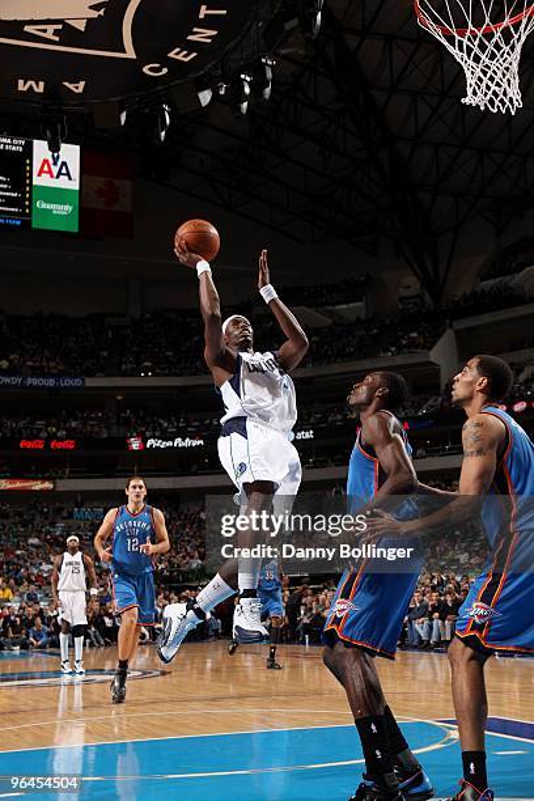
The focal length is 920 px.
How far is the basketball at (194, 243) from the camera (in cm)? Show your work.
Endpoints: (174, 240), (220, 240)
Real size ≈ 25.9 cm
Size in pixels = 220 − 174 = 46 px
Distance = focal length × real size / size in pixels = 920 × 25.9 / 46 = 518.0 cm
